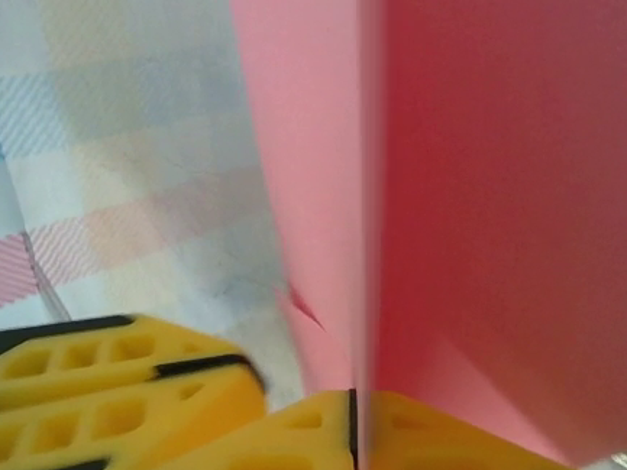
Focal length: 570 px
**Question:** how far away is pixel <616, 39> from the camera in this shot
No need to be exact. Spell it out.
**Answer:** six centimetres

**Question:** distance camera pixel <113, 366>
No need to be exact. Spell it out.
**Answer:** fourteen centimetres

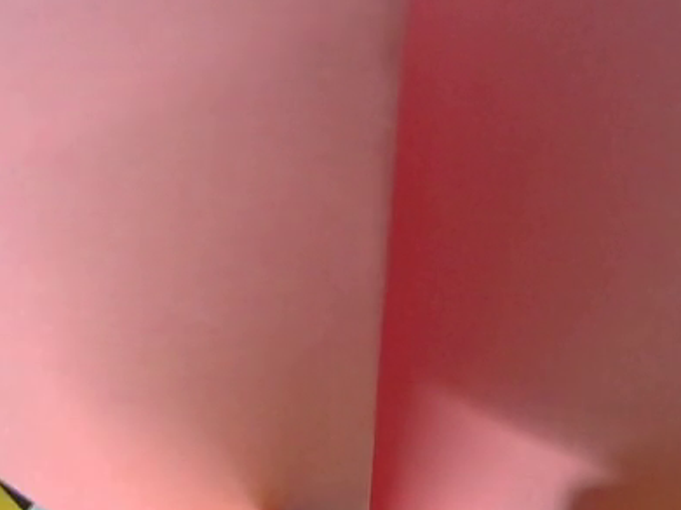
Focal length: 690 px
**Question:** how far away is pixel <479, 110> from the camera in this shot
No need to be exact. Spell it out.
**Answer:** eight centimetres

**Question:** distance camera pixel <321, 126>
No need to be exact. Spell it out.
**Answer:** ten centimetres

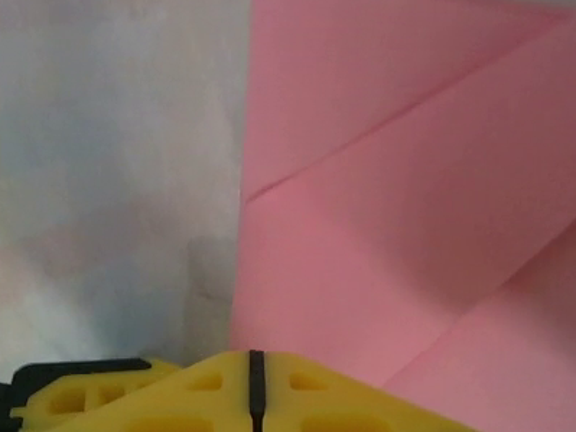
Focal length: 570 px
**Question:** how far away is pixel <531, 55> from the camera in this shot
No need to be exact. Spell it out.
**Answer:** eight centimetres

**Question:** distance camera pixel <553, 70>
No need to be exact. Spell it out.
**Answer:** eight centimetres

